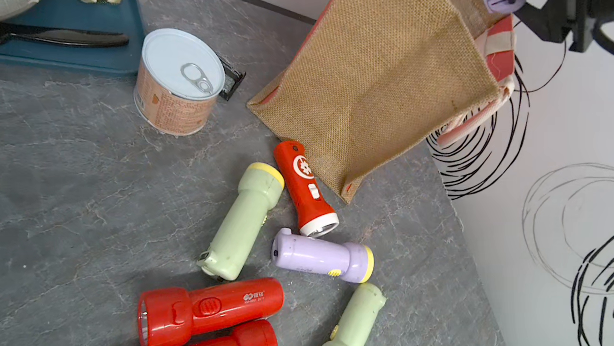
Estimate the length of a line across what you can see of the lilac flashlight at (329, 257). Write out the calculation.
Real span: about 12.4 cm
Opposite edges: (272, 245), (373, 267)
Span in the image = sqrt((373 - 272)^2 + (267 - 245)^2) = 103 px
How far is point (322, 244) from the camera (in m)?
0.362
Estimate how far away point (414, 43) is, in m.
0.320
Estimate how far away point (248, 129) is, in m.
0.401
